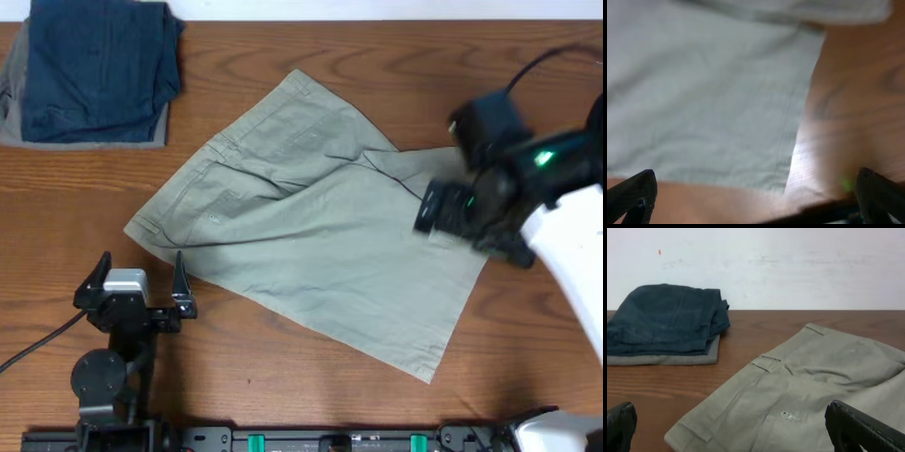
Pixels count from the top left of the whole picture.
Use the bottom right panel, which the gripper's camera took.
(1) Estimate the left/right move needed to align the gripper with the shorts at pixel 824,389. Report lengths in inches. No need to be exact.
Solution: right 6
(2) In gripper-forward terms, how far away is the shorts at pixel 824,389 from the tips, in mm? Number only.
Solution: 178
